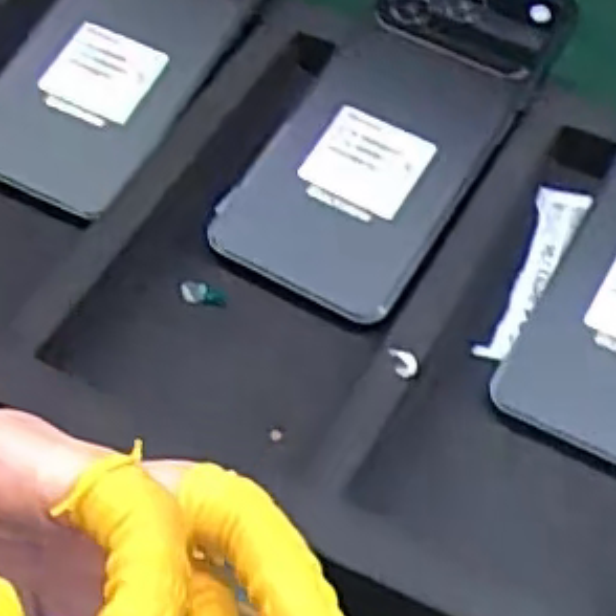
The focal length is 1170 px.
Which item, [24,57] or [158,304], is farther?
[24,57]

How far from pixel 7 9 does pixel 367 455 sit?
257 millimetres

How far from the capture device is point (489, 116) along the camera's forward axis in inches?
17.79

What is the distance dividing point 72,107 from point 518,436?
0.22 m

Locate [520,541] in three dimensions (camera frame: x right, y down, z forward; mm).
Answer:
(67, 74, 362)

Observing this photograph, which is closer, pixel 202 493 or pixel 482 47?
pixel 202 493

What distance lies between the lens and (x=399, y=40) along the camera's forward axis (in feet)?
1.55

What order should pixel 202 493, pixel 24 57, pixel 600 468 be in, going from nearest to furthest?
pixel 202 493 → pixel 600 468 → pixel 24 57

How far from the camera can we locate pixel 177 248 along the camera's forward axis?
446mm

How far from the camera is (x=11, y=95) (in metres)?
0.48

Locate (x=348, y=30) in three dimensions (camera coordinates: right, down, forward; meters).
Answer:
(0.017, -0.111, 0.476)

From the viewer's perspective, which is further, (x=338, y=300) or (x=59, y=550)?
(x=338, y=300)

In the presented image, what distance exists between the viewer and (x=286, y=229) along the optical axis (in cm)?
44.1

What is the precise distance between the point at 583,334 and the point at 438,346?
5.1 cm

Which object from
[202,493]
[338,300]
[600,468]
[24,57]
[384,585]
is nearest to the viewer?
[202,493]

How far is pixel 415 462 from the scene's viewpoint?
0.38 meters

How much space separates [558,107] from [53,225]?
0.20 metres

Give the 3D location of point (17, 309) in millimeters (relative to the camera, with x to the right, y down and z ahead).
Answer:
(-103, 1, 421)

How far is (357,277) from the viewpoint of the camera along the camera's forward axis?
0.43 m

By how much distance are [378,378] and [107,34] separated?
0.635 ft

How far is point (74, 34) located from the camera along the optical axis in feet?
1.59

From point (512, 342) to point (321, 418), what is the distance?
0.258ft

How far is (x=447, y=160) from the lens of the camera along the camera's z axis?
44.4 cm
